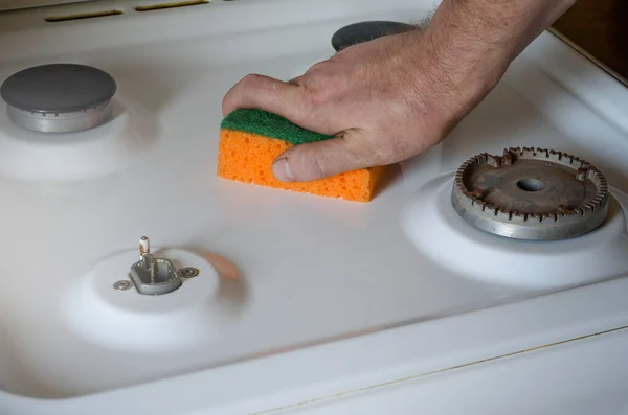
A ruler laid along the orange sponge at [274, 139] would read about 102 millimeters.
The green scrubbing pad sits 859 millimeters from the camera.
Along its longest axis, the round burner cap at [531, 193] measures 89 millimeters.
